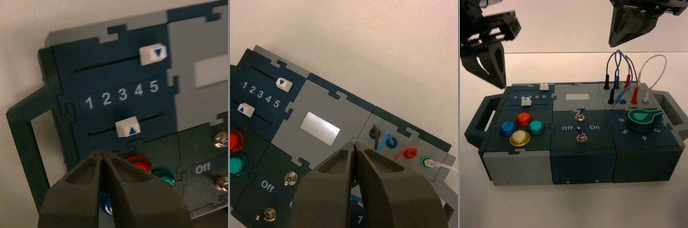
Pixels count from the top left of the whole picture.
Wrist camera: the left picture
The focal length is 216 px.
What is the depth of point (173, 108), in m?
0.20
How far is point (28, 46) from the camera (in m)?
0.24
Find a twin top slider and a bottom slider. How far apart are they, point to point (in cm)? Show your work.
Twin top slider: pixel (153, 53), depth ~ 16.5 cm
Bottom slider: pixel (128, 127), depth ~ 17.6 cm
Offset across the image ~ 5.9 cm
Depth offset = 17.6 - 16.5 = 1.1 cm
Straight-line distance = sqrt(offset across the image**2 + depth offset**2) = sqrt(5.9**2 + 1.1**2) = 6.0 cm
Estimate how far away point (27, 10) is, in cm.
22.8
